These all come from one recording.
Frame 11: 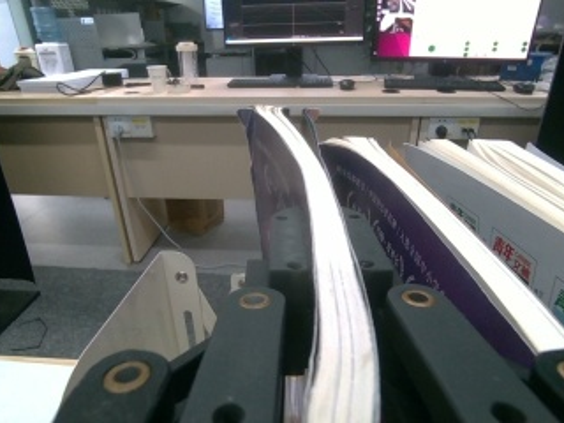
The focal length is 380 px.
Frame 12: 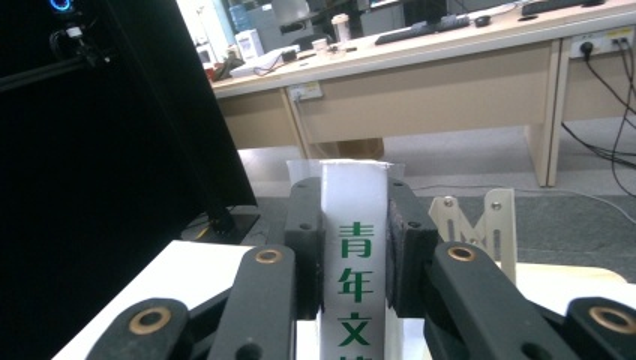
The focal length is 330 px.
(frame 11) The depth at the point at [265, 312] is 0.07 metres.
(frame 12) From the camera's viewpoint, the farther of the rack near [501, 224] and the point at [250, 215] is the point at [250, 215].
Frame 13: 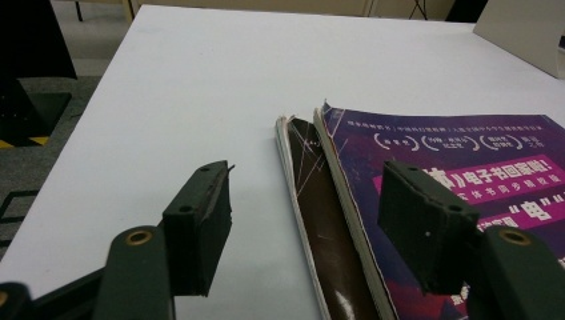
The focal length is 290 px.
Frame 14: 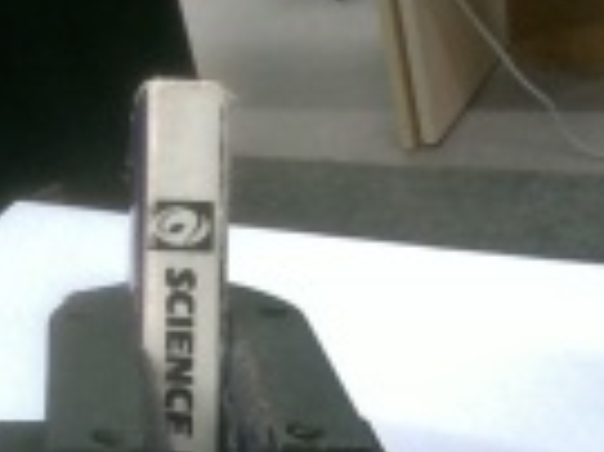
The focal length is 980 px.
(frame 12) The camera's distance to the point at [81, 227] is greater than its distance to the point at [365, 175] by 1.20 metres.
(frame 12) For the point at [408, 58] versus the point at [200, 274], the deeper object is the point at [408, 58].
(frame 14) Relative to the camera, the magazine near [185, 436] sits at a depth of 0.09 metres.
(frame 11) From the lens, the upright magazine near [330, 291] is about 0.07 metres away.
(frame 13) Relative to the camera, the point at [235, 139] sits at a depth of 0.19 metres.
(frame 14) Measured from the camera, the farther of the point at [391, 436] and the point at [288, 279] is the point at [288, 279].
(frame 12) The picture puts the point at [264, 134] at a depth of 1.91 metres.
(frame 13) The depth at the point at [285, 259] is 0.13 metres.
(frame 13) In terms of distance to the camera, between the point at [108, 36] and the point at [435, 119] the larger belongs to the point at [108, 36].
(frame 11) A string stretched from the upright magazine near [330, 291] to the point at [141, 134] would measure 1.51 metres.
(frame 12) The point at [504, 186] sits 1.60 metres from the camera.
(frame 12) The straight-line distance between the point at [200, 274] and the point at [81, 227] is 0.99 metres.
